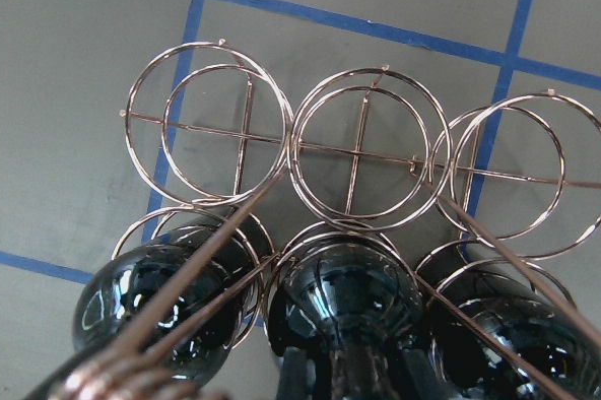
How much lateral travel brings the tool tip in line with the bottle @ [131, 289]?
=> left by 9.4 centimetres
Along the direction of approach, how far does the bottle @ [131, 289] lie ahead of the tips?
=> 4.7 centimetres
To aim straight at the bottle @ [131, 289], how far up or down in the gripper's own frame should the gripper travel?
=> up by 1.8 centimetres
